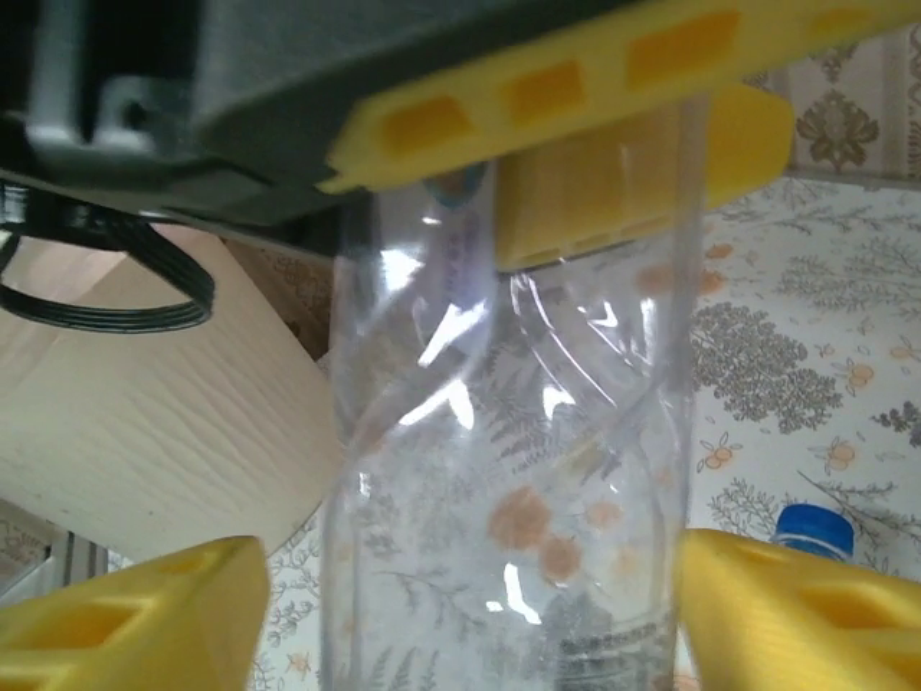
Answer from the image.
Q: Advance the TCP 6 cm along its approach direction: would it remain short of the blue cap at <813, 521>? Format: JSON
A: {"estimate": true}
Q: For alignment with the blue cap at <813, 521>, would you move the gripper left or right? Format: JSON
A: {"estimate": "right"}
